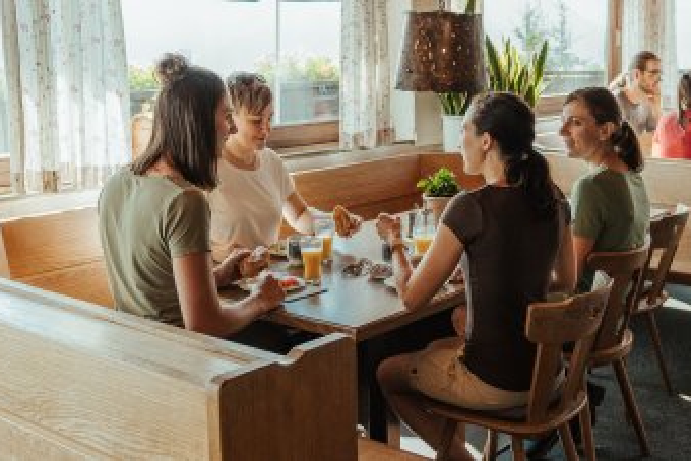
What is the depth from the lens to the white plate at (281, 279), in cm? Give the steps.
Opposite edges: (238, 282), (306, 283)
Actual span across the view ≈ 19.1 cm
Span in pixels = √((306 - 238)² + (283 - 282)²) = 68 px
Focal length ≈ 1050 px
Distance = focal length · actual span / span in pixels = 1050 · 19.1 / 68 = 294.9 cm
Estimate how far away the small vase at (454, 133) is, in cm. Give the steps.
Opposite edges: (453, 115), (451, 152)
Actual span across the view ≈ 20.4 cm
Span in pixels = √((453 - 451)² + (152 - 115)²) = 37 px
Distance = focal length · actual span / span in pixels = 1050 · 20.4 / 37 = 578.9 cm
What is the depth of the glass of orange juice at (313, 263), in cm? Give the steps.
Opposite edges: (312, 235), (312, 284)
Actual span across the view ≈ 14.1 cm
Span in pixels = 284 - 235 = 49 px
Distance = focal length · actual span / span in pixels = 1050 · 14.1 / 49 = 302.1 cm
